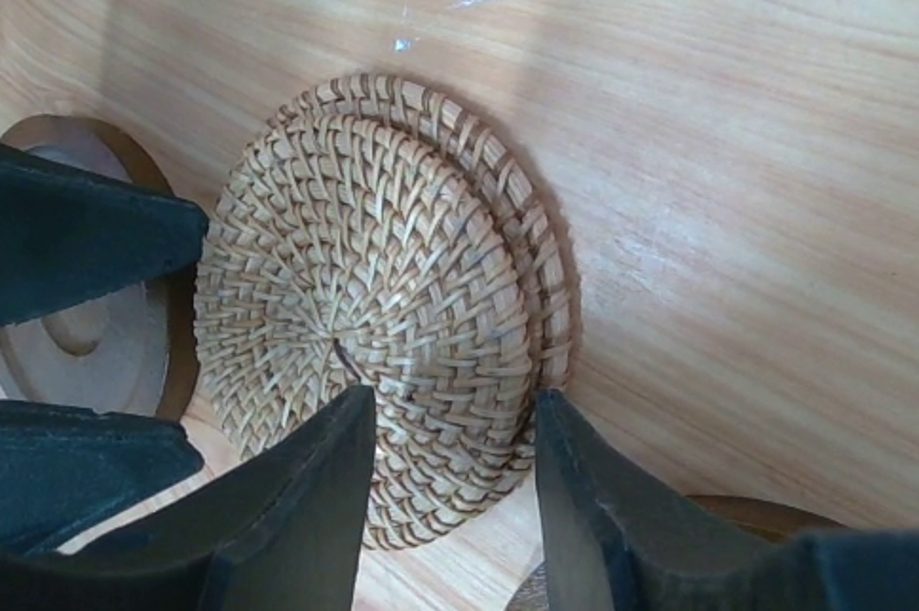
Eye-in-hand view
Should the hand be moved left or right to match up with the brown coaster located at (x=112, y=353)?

Should be left.

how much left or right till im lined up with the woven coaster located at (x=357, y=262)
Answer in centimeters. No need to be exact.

From here, 2 centimeters left.

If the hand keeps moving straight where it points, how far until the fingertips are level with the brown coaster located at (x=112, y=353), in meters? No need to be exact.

Estimated 0.05 meters.

